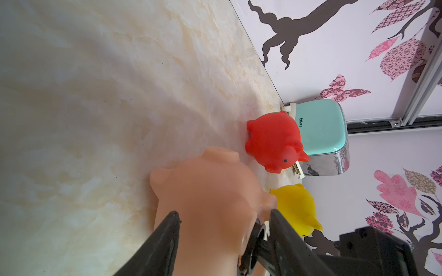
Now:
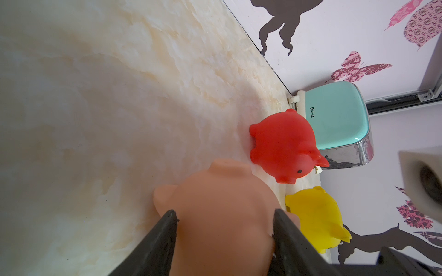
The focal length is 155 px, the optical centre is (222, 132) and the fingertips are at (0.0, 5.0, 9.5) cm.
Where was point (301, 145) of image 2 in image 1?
[288, 139]
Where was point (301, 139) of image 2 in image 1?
[289, 134]
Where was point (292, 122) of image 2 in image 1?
[283, 120]
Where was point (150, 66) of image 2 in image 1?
[180, 54]
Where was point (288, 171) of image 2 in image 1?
[276, 161]
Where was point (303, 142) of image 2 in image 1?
[289, 137]
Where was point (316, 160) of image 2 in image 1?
[299, 154]
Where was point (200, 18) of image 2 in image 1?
[218, 24]
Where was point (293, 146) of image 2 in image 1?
[281, 140]
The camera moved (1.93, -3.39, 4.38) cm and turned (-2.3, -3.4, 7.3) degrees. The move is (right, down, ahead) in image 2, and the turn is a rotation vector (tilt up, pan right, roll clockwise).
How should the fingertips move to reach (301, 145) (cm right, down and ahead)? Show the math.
In image 1: (288, 139)
Lens distortion: small
With the camera's turn undone = (288, 139) rotated by (2.3, 3.4, -7.3) degrees = (299, 124)
Disparity in y = 124 - 145 = -21 px
Pixels from centre = 124 - 132 = -8 px
Depth = (focal length × move down - pixels from centre × move ahead) / disparity = (155 × (-3.39) - (-8) × 4.38) / (-21) = (-525.45 - (-35.04)) / (-21) = -490.41 / (-21) = 23.4 cm
Right of the camera ≈ 11.8 cm
Down from the camera ≈ 1.9 cm
From the fingertips = (right, down, depth) - fingertips = (11.8, 1.9, 23.4) - (0.0, 5.0, 9.5) = (11.8, -3.1, 13.9) cm
Between the fingers? no
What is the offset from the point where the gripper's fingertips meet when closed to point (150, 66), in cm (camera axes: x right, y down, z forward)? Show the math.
In image 1: (180, 54)
Lens distortion: small
With the camera's turn undone = (180, 54) rotated by (2.3, 3.4, -7.3) degrees = (179, 53)
Disparity in x = 179 - 150 = 29 px
Pixels from centre = 179 - 222 = -43 px
Depth = (focal length × move right - pixels from centre × move ahead) / disparity = (155 × 1.93 - (-43) × 4.38) / 29 = (299.15 - (-188.34)) / 29 = 487.49 / 29 = 16.8 cm
Right of the camera ≈ -7.9 cm
Down from the camera ≈ -6.7 cm
From the fingertips = (right, down, depth) - fingertips = (-7.9, -6.7, 16.8) - (0.0, 5.0, 9.5) = (-7.9, -11.7, 7.3) cm
Between the fingers? no
